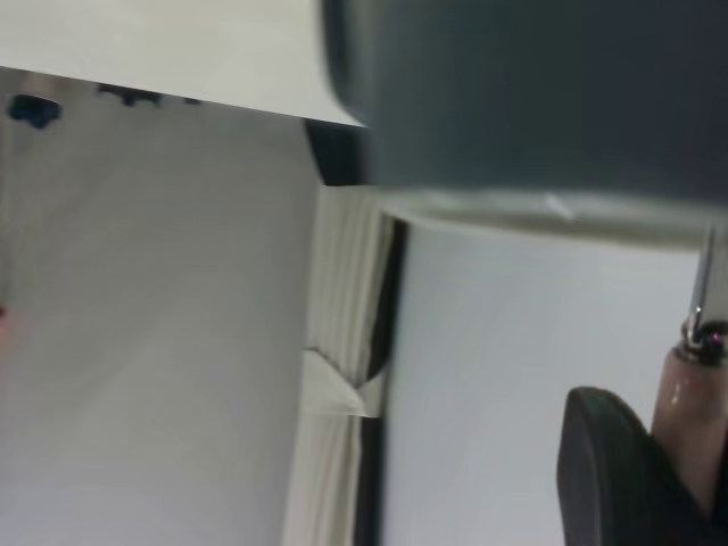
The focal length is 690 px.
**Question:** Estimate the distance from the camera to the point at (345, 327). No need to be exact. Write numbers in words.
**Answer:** One hundred fifteen centimetres

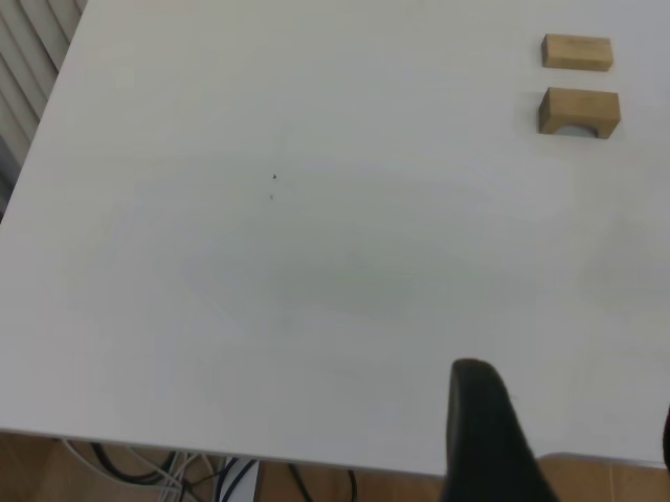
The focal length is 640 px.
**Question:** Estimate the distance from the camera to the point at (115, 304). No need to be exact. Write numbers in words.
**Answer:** Fifty centimetres

